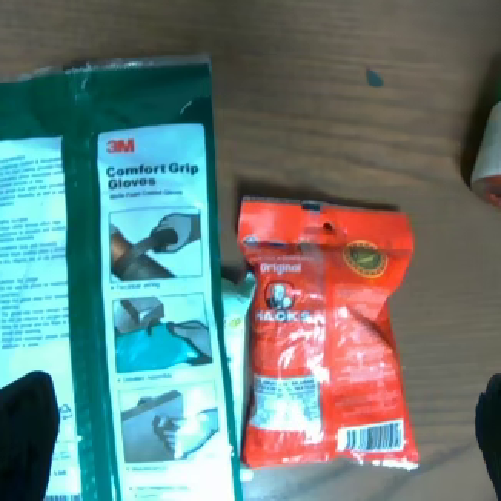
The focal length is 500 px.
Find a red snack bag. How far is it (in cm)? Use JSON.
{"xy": [328, 252], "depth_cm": 30.2}
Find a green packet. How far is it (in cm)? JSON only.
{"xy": [96, 131], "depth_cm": 28.2}
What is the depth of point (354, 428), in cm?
29.7
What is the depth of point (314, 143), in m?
0.338
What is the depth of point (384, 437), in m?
0.302
